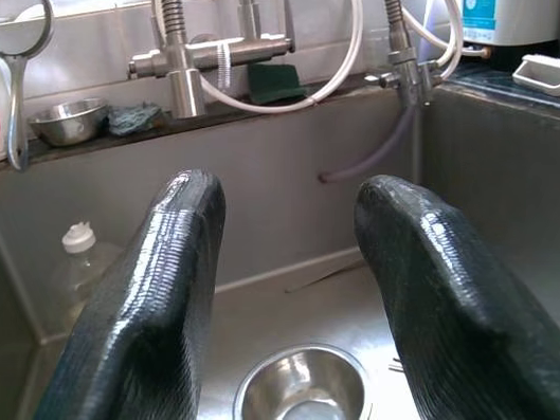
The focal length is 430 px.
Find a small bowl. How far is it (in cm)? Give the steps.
Position in the image: (304, 386)
Edges: (242, 381), (363, 381)
Size in the image = 363 - 242 = 121 px
Physical size ~ 11.9 cm
Depth = focal length * physical size / size in the image = 430 * 11.9 / 121 = 42.3 cm
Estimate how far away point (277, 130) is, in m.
0.511
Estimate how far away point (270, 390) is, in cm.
43.0
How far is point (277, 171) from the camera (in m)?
0.531
